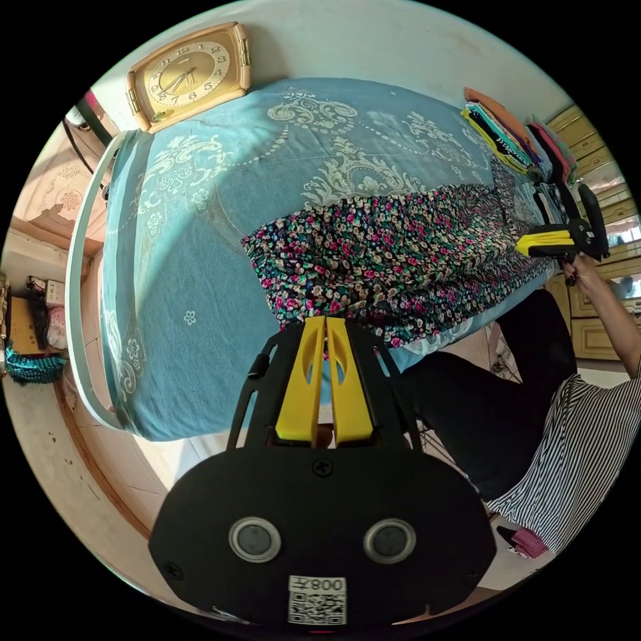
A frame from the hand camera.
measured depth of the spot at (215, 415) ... 256 mm
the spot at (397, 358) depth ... 292 mm
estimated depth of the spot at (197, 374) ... 253 mm
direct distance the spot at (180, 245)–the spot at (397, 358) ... 427 mm
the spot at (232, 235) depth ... 270 mm
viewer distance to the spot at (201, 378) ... 254 mm
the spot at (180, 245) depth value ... 257 mm
